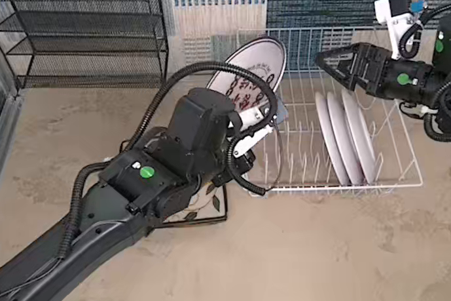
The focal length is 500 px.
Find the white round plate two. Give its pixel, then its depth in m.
(333, 149), 0.897 m
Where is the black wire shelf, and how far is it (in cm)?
(74, 14), 112.1 cm
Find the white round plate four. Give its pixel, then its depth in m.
(357, 124), 0.932 m
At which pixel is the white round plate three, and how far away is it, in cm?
(342, 128), 92.0 cm
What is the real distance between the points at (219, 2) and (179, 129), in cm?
63.1
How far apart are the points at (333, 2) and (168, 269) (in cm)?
67.3
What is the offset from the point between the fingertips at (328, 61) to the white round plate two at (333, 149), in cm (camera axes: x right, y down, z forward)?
3.6, 14.2, 13.8
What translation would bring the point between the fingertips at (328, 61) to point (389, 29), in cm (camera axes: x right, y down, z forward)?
7.2, -3.5, -7.0
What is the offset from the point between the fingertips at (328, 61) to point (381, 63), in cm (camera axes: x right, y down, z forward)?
5.3, 1.6, -9.5
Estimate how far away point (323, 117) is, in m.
0.911
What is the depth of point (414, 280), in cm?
90.3
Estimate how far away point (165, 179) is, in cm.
52.2
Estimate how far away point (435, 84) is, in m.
0.650
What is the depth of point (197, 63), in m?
0.556
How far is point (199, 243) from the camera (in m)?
0.952
